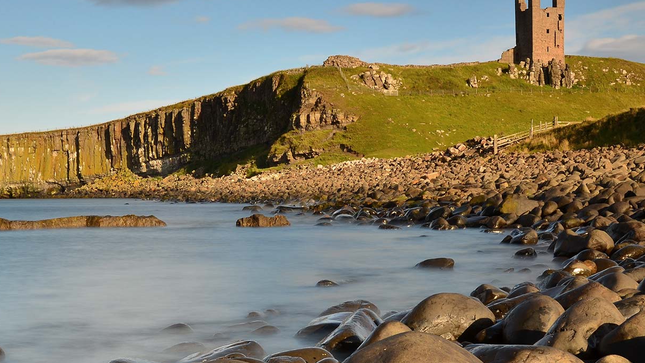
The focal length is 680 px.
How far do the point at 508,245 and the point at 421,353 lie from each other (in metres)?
12.1

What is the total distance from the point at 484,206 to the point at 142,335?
14420mm

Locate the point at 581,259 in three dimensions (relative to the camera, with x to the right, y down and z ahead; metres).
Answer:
(4.02, 1.21, 10.93)

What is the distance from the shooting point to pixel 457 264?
14.2 metres

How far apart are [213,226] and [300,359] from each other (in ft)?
76.6

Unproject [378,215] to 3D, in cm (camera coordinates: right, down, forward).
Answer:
(210, 129, 2594)

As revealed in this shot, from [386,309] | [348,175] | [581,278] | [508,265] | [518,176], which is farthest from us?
[348,175]

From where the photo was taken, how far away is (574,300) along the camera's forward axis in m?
7.21

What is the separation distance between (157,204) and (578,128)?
36.5 meters

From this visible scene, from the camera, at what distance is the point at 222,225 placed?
29.6m

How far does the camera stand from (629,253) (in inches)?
456

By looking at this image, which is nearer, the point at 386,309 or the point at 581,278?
the point at 581,278

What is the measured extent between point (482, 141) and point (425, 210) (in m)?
21.7

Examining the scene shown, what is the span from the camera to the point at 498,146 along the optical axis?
4197 centimetres

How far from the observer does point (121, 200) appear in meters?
77.1

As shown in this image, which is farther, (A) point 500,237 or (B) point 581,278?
(A) point 500,237

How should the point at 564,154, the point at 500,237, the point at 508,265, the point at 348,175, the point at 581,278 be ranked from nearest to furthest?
the point at 581,278
the point at 508,265
the point at 500,237
the point at 564,154
the point at 348,175

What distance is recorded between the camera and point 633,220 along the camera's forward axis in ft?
44.3

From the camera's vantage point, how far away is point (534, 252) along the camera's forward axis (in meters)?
14.4

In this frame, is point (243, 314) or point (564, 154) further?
point (564, 154)

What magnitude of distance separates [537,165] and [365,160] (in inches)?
1116

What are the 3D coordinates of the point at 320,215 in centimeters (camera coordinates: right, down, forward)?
(-11, 149, 2960)

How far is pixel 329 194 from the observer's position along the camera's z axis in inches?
1512
